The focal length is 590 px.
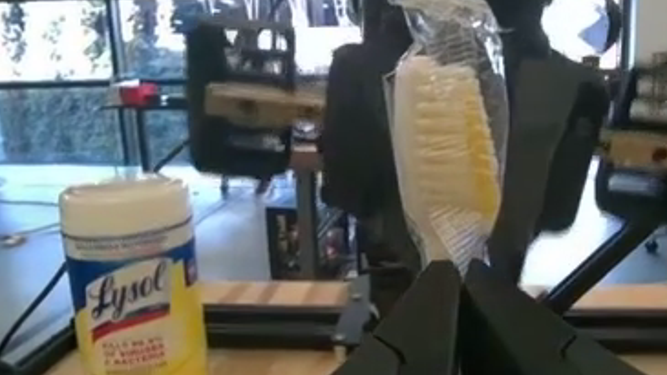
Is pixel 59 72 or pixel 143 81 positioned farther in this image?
pixel 59 72

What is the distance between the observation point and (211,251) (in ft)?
11.265

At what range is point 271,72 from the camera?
0.207 meters

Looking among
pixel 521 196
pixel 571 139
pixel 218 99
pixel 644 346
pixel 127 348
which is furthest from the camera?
pixel 644 346

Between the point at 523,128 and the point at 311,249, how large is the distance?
1.992 m

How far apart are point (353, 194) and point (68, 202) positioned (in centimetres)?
39.5

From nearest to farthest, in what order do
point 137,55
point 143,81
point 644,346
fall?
point 644,346 < point 143,81 < point 137,55

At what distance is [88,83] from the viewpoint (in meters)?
5.134

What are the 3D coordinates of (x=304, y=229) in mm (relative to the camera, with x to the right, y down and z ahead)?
(-95, 148, 2136)

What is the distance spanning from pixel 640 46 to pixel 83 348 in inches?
176.91

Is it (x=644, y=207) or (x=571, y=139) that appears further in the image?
(x=644, y=207)

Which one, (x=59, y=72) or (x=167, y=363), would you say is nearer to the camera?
(x=167, y=363)

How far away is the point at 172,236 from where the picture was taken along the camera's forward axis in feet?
1.739

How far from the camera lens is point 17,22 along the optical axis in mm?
5170

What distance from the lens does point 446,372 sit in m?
0.065

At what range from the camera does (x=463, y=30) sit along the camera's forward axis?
0.388 ft

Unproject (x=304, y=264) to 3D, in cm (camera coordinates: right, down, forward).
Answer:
(-9.7, 27.5, 217.5)

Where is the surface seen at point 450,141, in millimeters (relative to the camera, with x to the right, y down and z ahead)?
(22, -9, 110)

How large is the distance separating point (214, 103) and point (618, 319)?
580 mm

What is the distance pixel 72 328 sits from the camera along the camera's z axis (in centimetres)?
72.3

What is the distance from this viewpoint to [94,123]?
519.7 cm

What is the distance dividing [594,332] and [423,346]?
0.619 metres

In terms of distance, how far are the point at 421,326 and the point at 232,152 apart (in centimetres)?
15.5
